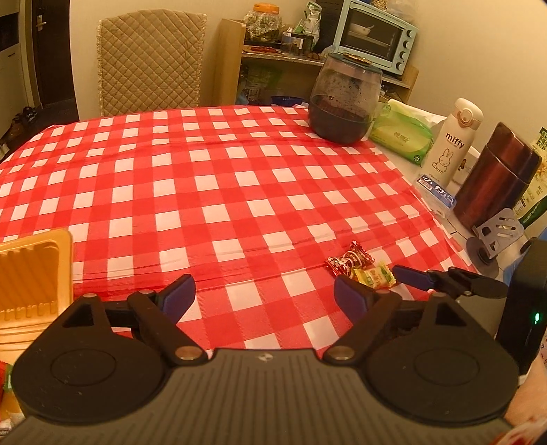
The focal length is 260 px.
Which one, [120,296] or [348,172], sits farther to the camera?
[348,172]

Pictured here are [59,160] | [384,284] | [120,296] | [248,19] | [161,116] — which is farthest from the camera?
[248,19]

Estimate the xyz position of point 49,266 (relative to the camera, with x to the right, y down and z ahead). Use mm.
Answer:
(-186, 39, 154)

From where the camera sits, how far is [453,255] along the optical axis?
1.042 ft

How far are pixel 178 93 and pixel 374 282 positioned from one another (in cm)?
101.7

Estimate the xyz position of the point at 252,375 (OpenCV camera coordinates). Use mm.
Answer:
(-4, 36, 53)

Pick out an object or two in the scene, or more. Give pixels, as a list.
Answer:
- yellow tray (31,273)
- brown flask (497,176)

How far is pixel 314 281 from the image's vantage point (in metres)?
0.256

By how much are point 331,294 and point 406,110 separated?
454 millimetres

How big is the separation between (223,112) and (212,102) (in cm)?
82.8

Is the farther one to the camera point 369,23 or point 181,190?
point 369,23

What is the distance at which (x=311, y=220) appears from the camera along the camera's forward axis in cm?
31.5

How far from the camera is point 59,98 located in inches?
75.36

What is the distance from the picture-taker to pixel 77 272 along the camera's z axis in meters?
0.202

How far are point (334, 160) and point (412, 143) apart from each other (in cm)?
21.8

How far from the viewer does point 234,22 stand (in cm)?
74.2

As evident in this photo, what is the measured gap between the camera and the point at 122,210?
26.8 centimetres

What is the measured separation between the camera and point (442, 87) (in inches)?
35.47
